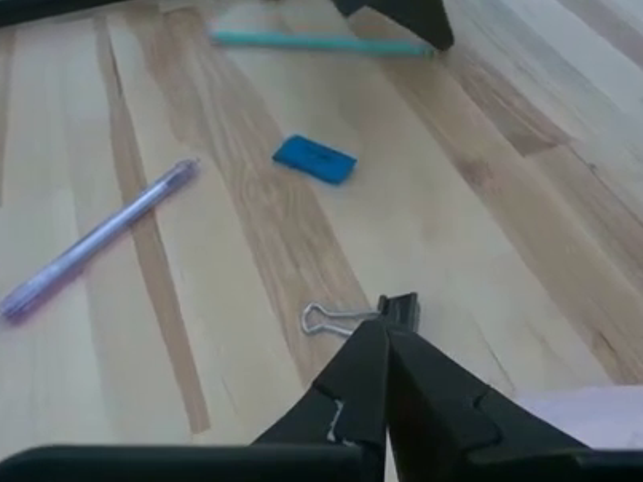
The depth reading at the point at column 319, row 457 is 3.5 cm.
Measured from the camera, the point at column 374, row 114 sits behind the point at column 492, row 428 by 28.6 cm.
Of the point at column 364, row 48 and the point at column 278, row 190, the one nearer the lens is the point at column 278, row 190.
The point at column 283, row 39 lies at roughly 40.2 cm from the camera.
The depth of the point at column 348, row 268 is 27.4 cm.
